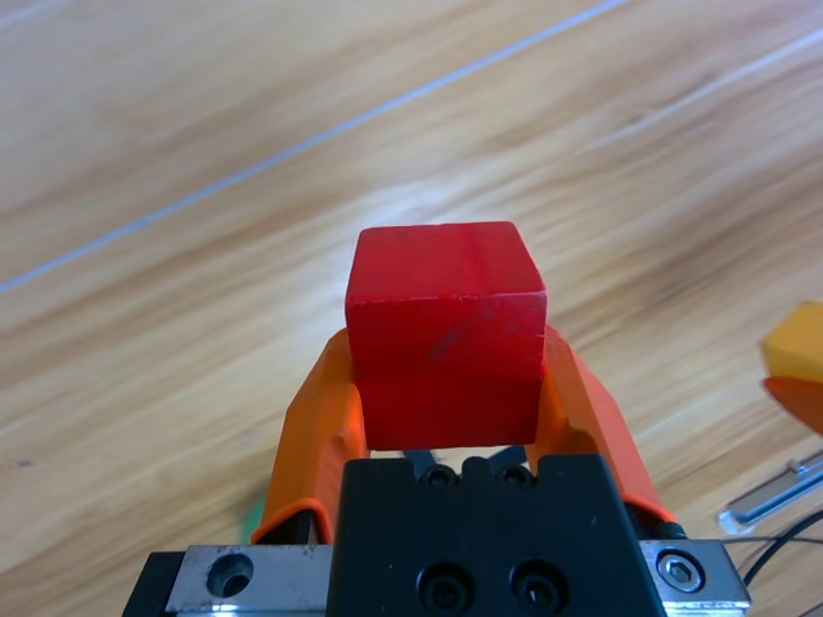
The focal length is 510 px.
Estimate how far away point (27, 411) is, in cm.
27.4
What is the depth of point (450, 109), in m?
0.275
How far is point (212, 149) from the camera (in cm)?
25.5
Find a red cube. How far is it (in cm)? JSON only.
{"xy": [446, 301], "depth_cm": 10.1}
